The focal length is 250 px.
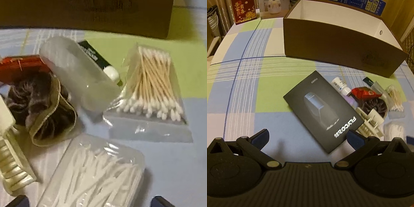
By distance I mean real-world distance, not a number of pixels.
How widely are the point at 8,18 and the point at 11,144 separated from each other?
0.21 m

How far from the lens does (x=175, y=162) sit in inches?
7.71

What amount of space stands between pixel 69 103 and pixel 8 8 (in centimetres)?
18.7

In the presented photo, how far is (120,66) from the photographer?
266 mm

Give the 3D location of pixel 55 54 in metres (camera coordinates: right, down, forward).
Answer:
(-0.042, -0.044, 0.217)

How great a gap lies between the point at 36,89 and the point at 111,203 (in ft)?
0.34

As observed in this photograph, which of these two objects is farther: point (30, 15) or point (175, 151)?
point (30, 15)

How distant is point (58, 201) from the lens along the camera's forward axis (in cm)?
15.4

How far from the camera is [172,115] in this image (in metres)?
0.21

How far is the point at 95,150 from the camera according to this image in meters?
0.18

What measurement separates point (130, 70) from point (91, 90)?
47mm

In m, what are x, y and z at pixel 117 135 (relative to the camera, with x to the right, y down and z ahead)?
(0.013, 0.028, 0.213)

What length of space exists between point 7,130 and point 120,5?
0.19 m

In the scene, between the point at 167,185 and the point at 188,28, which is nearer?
the point at 167,185

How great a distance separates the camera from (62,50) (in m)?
0.22

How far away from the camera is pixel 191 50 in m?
0.28

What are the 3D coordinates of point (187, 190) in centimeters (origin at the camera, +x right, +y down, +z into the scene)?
(6.7, 6.6, 18.1)

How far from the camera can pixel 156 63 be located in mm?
238

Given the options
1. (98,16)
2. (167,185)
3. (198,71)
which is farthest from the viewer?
(98,16)

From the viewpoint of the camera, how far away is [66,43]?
0.23 m

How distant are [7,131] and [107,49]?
158mm

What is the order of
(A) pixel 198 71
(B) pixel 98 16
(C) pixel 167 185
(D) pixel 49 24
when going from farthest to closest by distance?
(D) pixel 49 24 > (B) pixel 98 16 > (A) pixel 198 71 > (C) pixel 167 185
